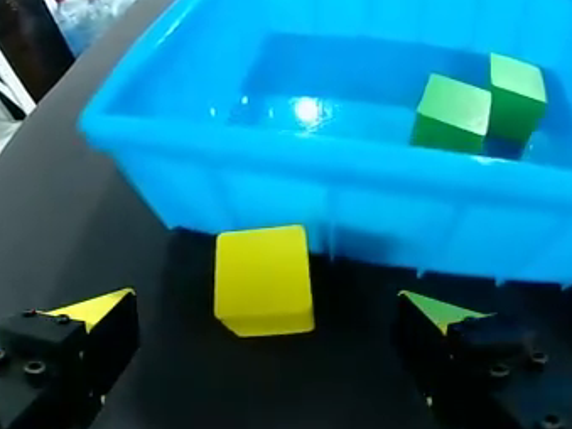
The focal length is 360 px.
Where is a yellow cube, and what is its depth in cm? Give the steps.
Pixel: (260, 264)
Edge pixels: (215, 286), (308, 278)
Size in the image = sqrt((308 - 215)^2 + (286 - 278)^2) = 93 px
Real size ≈ 3.0 cm
Depth = focal length * real size / size in the image = 360 * 3.0 / 93 = 11.6 cm
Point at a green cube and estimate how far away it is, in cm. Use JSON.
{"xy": [453, 112], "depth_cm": 12.8}
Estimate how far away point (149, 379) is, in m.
0.117
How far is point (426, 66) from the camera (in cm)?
19.4
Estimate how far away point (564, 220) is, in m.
0.072
